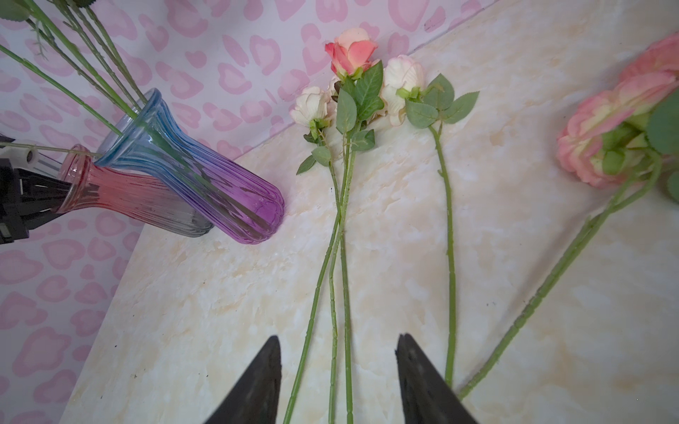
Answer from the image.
<question>Rotating the picture 90 degrees counterclockwise, which would sit farther left, the cream-budded rose at pixel column 404, row 72 or the vase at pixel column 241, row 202?</question>
<answer>the cream-budded rose</answer>
<question>If the vase were exchanged with the cream-budded rose at pixel column 404, row 72, would the vase have to travel rightward in the camera's view?</question>
<answer>yes</answer>
<question>If this photo were mirrored horizontally, would the cream-budded rose at pixel column 404, row 72 appear to the right or left of the vase?</question>
<answer>left</answer>
<question>Turn the image upside down: which of the vase or the cream-budded rose at pixel column 404, row 72 would now appear higher?</question>
<answer>the vase</answer>
